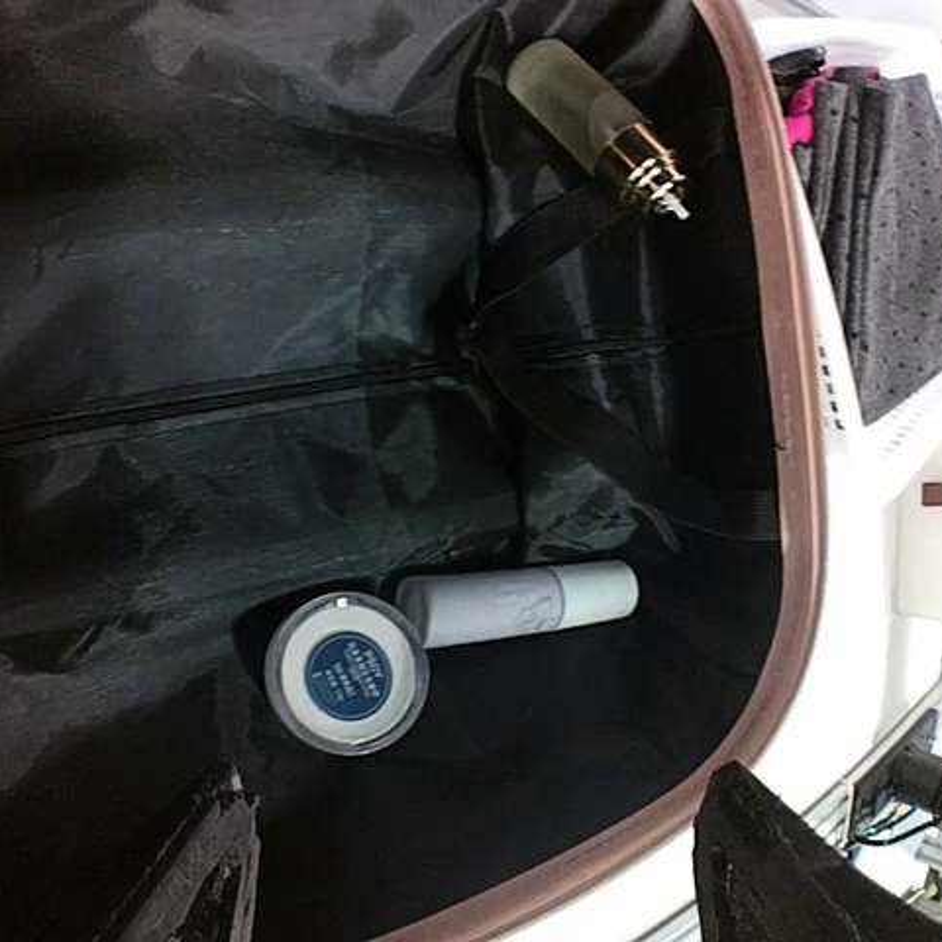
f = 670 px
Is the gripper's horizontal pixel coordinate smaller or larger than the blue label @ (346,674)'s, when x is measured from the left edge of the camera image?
larger
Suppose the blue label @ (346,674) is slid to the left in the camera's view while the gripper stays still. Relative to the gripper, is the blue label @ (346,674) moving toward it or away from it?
away from it
